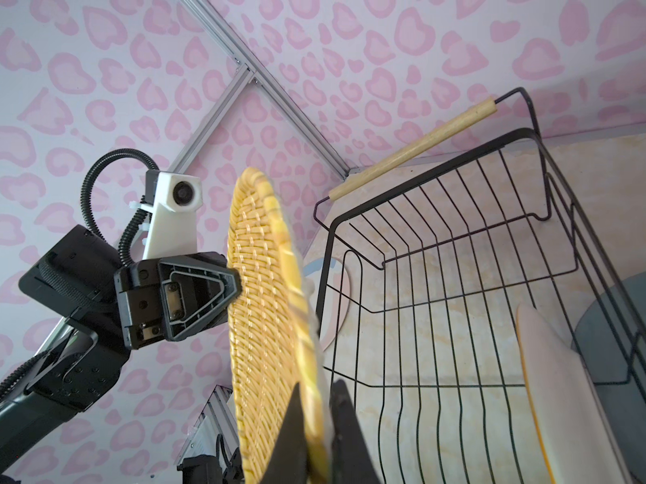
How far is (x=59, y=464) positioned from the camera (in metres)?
0.581

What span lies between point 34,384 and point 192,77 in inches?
25.17

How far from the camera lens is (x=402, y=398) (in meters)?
0.409

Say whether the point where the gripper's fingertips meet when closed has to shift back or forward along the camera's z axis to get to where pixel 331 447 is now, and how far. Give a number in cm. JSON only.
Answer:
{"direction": "back", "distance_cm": 2.9}

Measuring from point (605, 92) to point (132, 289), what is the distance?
0.632 meters

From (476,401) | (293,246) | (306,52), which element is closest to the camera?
(293,246)

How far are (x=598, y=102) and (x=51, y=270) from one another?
0.704 metres

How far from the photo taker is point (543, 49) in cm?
39.3

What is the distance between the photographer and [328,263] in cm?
44.6

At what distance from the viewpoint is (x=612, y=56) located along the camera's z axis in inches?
14.27

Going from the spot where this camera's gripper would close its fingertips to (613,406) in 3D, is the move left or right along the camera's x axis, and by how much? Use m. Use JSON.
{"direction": "right", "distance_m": 0.286}

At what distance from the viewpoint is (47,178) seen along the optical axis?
1.726ft

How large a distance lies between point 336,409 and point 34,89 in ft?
2.507

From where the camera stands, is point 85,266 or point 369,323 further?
point 369,323

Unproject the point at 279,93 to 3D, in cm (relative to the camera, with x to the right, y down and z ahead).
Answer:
(-12.1, -38.5, 75.2)

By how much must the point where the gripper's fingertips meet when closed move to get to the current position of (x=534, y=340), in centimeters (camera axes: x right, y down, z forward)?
(14.2, 1.0, 8.7)

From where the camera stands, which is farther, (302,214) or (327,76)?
(302,214)

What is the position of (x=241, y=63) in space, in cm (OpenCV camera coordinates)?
(-21.0, -42.7, 69.4)

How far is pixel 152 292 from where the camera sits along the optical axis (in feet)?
0.750

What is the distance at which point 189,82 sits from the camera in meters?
0.648

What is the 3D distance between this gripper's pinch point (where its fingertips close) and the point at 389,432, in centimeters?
38.5

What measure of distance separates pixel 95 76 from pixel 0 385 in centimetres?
55.5

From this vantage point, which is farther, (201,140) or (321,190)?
(321,190)

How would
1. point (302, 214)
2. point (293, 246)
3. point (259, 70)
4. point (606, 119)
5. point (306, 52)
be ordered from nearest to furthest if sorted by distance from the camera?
point (293, 246) → point (606, 119) → point (306, 52) → point (259, 70) → point (302, 214)

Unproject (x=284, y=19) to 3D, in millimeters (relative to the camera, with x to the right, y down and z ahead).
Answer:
(-83, -438, 572)

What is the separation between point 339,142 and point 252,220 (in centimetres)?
72.9

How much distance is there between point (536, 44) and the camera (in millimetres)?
393
